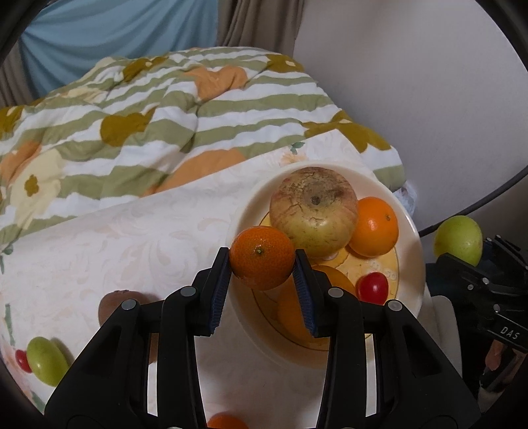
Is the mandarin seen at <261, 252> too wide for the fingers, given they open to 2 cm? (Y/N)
Y

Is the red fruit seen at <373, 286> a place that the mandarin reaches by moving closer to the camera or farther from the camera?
farther

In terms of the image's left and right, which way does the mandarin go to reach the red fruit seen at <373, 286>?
right

